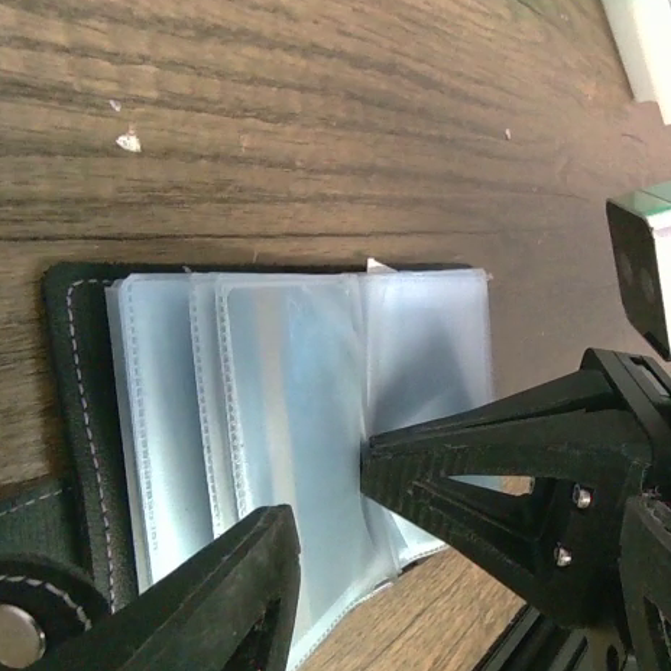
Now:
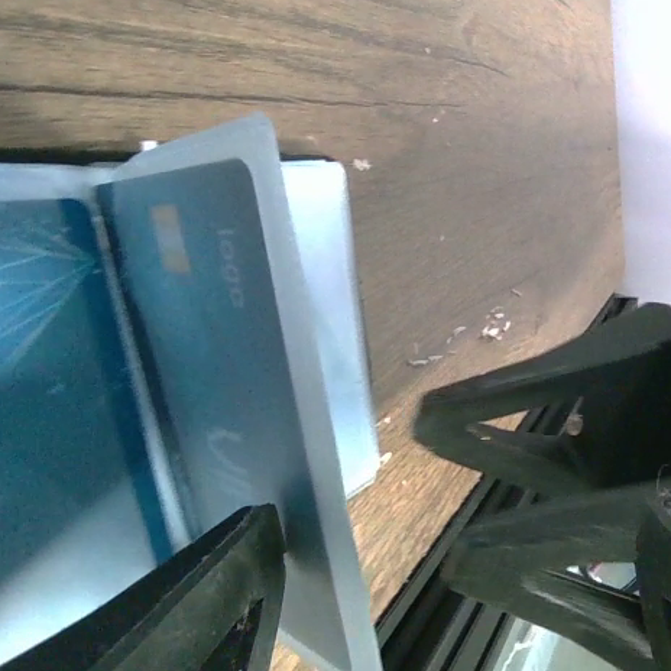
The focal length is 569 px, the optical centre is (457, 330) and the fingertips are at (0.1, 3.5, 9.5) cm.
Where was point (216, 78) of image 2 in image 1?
[405, 221]
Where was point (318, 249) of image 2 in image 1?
[466, 337]
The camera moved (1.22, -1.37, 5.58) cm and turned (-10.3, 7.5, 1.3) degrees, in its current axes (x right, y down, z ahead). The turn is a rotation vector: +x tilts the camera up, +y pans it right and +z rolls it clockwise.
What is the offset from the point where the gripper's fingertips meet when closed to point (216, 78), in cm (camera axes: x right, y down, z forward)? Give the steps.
Match in image 1: (405, 221)
Lens distortion: small
Without the rotation = (405, 221) rotated by (10.3, -7.5, -1.3) degrees = (320, 108)
Shift in x = 320 - 216 = 104 px
Pixels from centre = 320 - 457 = -137 px
Depth = (focal length × move right - pixels from centre × move ahead) / shift = (569 × 1.22 - (-137) × 5.58) / 104 = (694.18 - (-764.46)) / 104 = 1458.64 / 104 = 14.0 cm
Right of the camera = (x - centre x) × depth / focal length = (216 - 457) × 14.0 / 569 = -5.9 cm
Down from the camera = (y - centre y) × depth / focal length = (78 - 330) × 14.0 / 569 = -6.2 cm
Offset = (right, down, depth) - fingertips = (-5.9, -6.2, 14.0) - (0.1, 3.5, 9.5) = (-6.0, -9.7, 4.5) cm
If I closed now, would that point be between the fingertips? no
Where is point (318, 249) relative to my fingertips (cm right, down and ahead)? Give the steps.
Match in image 1: (466, 337)
Lens distortion: small
Without the rotation = (466, 337) rotated by (10.3, -7.5, -1.3) degrees = (390, 234)
Shift in x = 390 - 318 = 72 px
Pixels from centre = 390 - 457 = -67 px
Depth = (focal length × move right - pixels from centre × move ahead) / shift = (569 × 1.22 - (-67) × 5.58) / 72 = (694.18 - (-373.86)) / 72 = 1068.04 / 72 = 14.8 cm
Right of the camera = (x - centre x) × depth / focal length = (318 - 457) × 14.8 / 569 = -3.6 cm
Down from the camera = (y - centre y) × depth / focal length = (249 - 330) × 14.8 / 569 = -2.1 cm
Offset = (right, down, depth) - fingertips = (-3.6, -2.1, 14.8) - (0.1, 3.5, 9.5) = (-3.7, -5.6, 5.3) cm
If I closed now, would that point be between the fingertips? no
